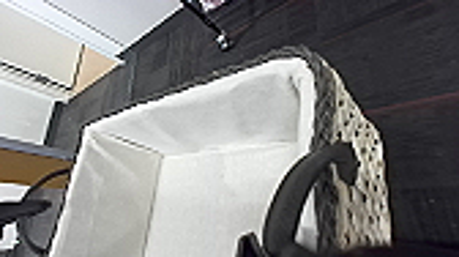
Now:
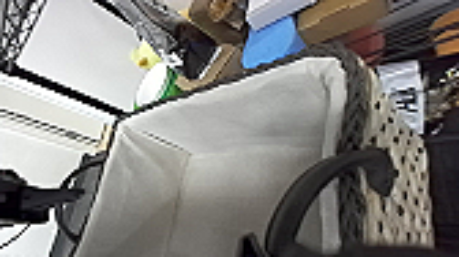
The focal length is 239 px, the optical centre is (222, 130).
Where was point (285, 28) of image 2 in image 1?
out of view
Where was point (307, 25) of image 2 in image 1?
out of view
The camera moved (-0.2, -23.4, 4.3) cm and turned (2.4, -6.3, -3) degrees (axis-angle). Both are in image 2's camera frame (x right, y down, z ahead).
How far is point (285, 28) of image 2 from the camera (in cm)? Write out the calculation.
Match in image 1: out of view, so can't triangulate
Depth ≈ 38.0 cm
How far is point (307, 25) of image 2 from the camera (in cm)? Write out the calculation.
Match in image 1: out of view, so can't triangulate
Depth ≈ 37.1 cm
